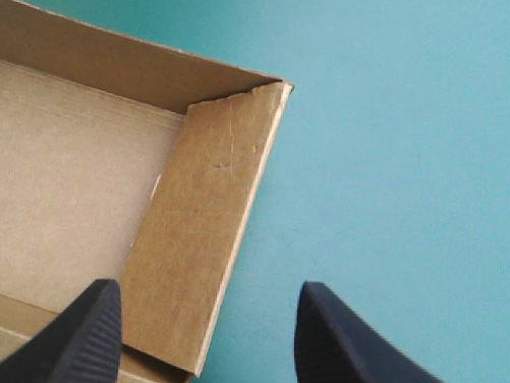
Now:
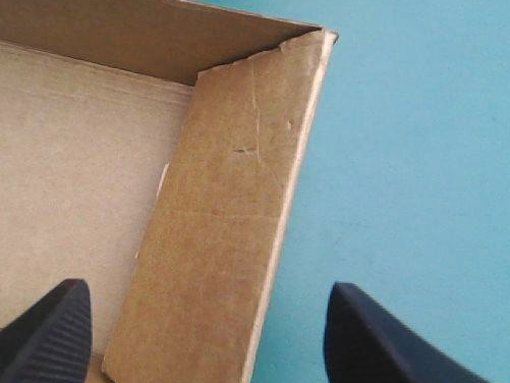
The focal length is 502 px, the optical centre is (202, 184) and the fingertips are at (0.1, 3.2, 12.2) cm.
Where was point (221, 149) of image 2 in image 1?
[203, 164]
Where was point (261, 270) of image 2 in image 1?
[227, 250]
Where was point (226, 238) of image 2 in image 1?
[203, 229]
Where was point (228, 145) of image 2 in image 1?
[209, 161]
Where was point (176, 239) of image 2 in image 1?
[165, 231]
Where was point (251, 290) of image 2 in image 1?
[220, 264]
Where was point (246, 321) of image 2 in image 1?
[215, 285]
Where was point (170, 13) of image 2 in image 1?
[170, 60]
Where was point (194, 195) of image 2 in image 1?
[181, 198]
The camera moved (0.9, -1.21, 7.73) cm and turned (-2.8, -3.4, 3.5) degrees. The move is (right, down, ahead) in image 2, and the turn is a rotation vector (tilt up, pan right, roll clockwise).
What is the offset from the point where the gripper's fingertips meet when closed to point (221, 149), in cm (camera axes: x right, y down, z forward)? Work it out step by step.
In image 1: (203, 164)
Lens distortion: small, but the point shifts too little to triangulate reliably
Depth ~ 25.6 cm
Right of the camera = (x - centre x) * depth / focal length = (221 - 202) * 25.6 / 502 = 1.0 cm
Down from the camera = (y - centre y) * depth / focal length = (149 - 184) * 25.6 / 502 = -1.8 cm
Offset = (right, down, depth) - fingertips = (1.0, -1.8, 25.6) - (0.1, 3.2, 12.2) = (0.9, -5.0, 13.4) cm
Between the fingers? no
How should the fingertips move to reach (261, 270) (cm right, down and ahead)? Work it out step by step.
In image 1: (227, 250)
Lens distortion: small
Without the rotation = (227, 250) rotated by (2.8, 3.4, -3.5) degrees = (260, 223)
Parallax in y = 223 - 270 = -47 px
Pixels from centre = 223 - 184 = 39 px
Depth = (focal length * move down - pixels from centre * move ahead) / parallax = (502 * (-1.21) - 39 * 7.73) / (-47) = (-607.42 - 301.47) / (-47) = -908.89 / (-47) = 19.3 cm
Right of the camera = (x - centre x) * depth / focal length = (261 - 202) * 19.3 / 502 = 2.3 cm
Down from the camera = (y - centre y) * depth / focal length = (270 - 184) * 19.3 / 502 = 3.3 cm
Offset = (right, down, depth) - fingertips = (2.3, 3.3, 19.3) - (0.1, 3.2, 12.2) = (2.2, 0.1, 7.1) cm
Between the fingers? no
